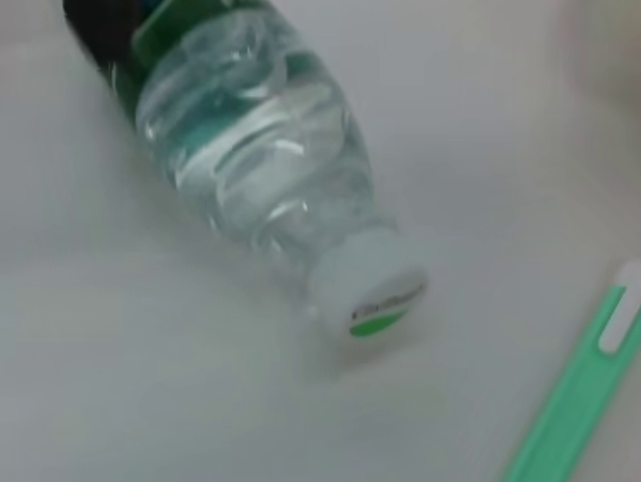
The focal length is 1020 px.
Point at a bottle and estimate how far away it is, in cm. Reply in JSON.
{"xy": [250, 112], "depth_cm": 28.7}
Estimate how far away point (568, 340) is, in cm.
31.2
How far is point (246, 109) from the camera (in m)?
0.288
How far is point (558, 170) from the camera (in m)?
0.346
